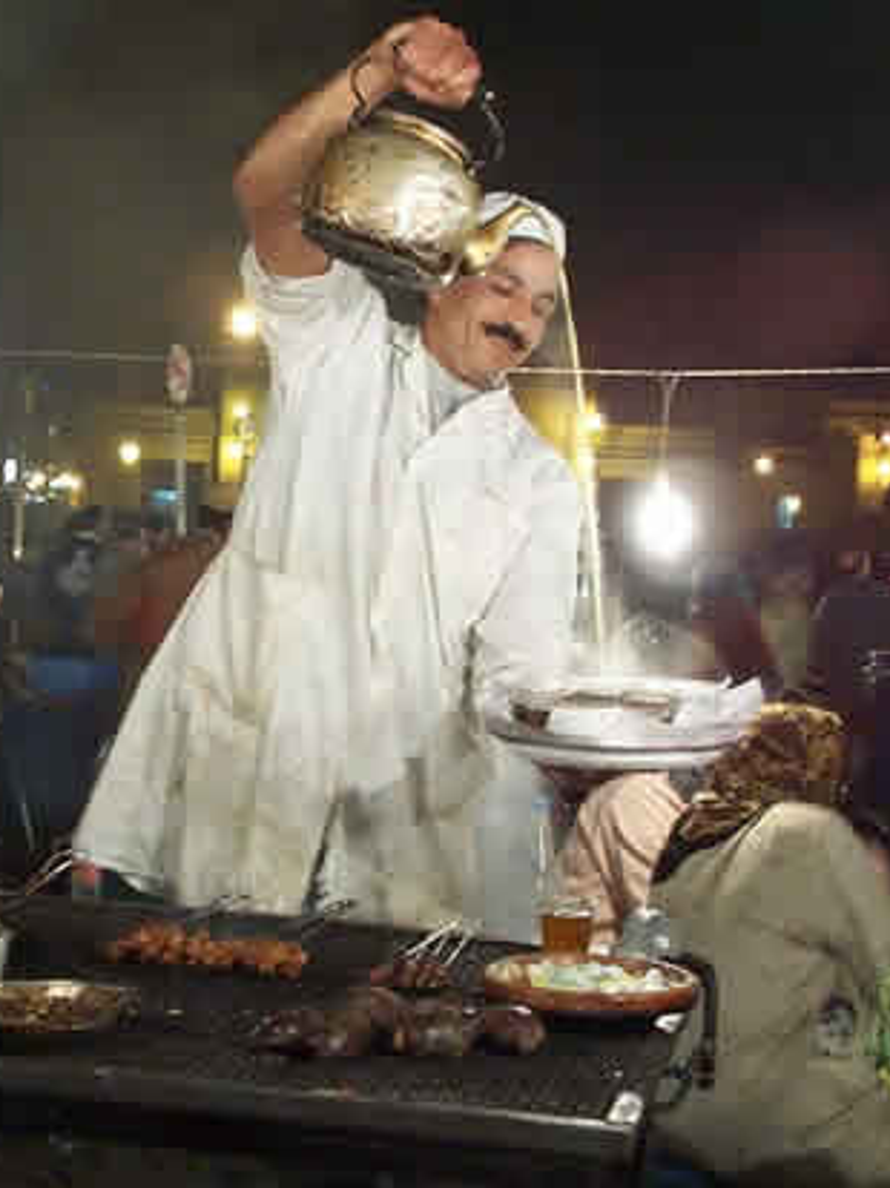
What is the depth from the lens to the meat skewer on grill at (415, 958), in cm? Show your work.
Opposite edges: (374, 984), (471, 931)
Real span across the line of sight ≈ 22.1 cm
Span in the image = √((471 - 374)² + (984 - 931)²) = 111 px
Focal length ≈ 1590 px
Depth = focal length · real span / span in the image = 1590 · 22.1 / 111 = 316.6 cm
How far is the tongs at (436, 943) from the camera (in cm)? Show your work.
Opposite edges: (408, 964), (466, 925)
Real span across the line of sight ≈ 15.0 cm
Span in the image = √((466 - 408)² + (964 - 925)²) = 70 px
Depth = focal length · real span / span in the image = 1590 · 15.0 / 70 = 340.7 cm
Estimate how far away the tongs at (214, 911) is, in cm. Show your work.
Opposite edges: (181, 910), (244, 907)
Real span across the line of sight ≈ 14.4 cm
Span in the image = √((244 - 181)² + (910 - 907)²) = 63 px
Depth = focal length · real span / span in the image = 1590 · 14.4 / 63 = 363.4 cm
